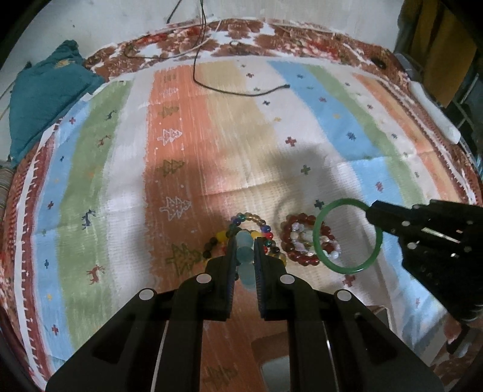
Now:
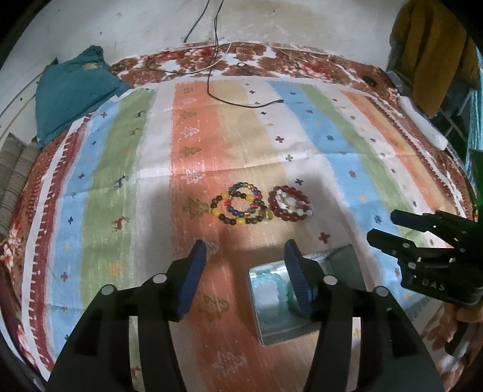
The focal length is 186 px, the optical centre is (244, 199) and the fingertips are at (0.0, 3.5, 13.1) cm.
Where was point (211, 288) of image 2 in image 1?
[215, 360]
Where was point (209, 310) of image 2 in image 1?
[215, 379]
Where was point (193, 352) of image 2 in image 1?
out of view
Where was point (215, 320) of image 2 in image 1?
[223, 387]
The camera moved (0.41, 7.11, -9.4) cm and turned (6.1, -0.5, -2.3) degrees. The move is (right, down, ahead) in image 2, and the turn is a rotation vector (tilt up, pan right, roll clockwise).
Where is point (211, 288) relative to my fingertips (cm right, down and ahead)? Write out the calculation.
Same point in image 1: (215, 360)
Lens distortion: too large to triangulate
Depth ~ 21.9 cm
Right of the camera ~ -4.3 cm
Down from the camera ~ 11.7 cm
Offset = (right, down, depth) - fingertips = (-4.3, 11.7, 21.9) - (0.0, 3.5, 13.1) = (-4.3, 8.2, 8.8) cm
Would the fingertips close on that exact spot? no
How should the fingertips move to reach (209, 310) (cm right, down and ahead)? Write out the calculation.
Same point in image 1: (215, 379)
Lens distortion: too large to triangulate
Depth ~ 20.2 cm
Right of the camera ~ -4.4 cm
Down from the camera ~ 14.2 cm
Offset = (right, down, depth) - fingertips = (-4.4, 14.2, 20.2) - (0.0, 3.5, 13.1) = (-4.4, 10.7, 7.1) cm
Would the fingertips close on that exact spot? no
